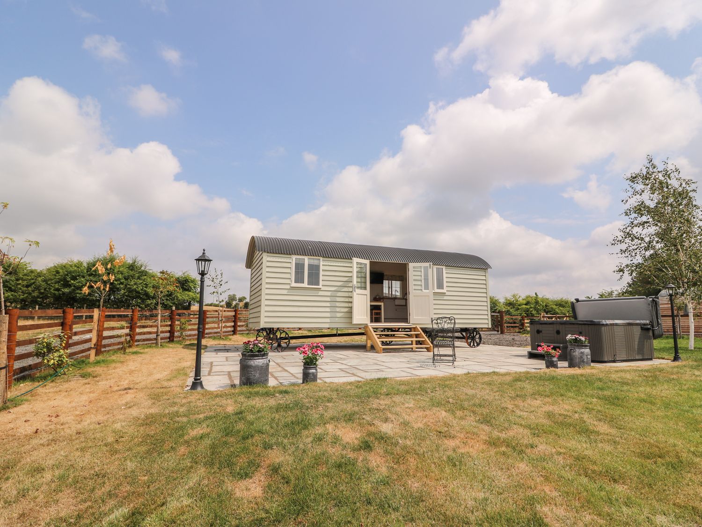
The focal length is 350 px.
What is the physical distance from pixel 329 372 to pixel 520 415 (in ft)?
12.1

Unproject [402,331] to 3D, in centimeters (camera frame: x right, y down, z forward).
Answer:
(180, 238, 1212)

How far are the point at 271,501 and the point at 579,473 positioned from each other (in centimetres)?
233

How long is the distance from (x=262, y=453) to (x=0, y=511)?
67.8 inches

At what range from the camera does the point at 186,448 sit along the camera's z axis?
3.15 metres

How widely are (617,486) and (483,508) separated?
1101mm

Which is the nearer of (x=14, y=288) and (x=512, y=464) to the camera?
(x=512, y=464)

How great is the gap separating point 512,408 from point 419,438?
5.32 feet

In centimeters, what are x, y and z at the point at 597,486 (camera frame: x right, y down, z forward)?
(178, 160, 251)

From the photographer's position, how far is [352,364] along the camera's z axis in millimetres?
7922

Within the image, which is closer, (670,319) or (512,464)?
(512,464)

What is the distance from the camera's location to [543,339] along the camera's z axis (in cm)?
948

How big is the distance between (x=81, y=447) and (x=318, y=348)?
3.27 m

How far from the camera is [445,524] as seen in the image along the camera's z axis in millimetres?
2111

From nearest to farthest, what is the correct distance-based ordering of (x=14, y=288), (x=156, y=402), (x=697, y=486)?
(x=697, y=486) → (x=156, y=402) → (x=14, y=288)

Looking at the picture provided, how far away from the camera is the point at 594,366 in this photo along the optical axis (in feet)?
23.9

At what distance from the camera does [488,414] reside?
4016 millimetres

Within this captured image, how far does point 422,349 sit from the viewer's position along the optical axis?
37.8ft

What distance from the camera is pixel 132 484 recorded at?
2.61 m

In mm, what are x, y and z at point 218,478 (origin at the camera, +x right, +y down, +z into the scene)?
(-1016, 1645, 2666)

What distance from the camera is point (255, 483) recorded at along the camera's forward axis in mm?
2605

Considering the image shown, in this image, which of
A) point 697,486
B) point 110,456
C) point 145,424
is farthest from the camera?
point 145,424

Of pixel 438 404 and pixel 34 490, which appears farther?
pixel 438 404
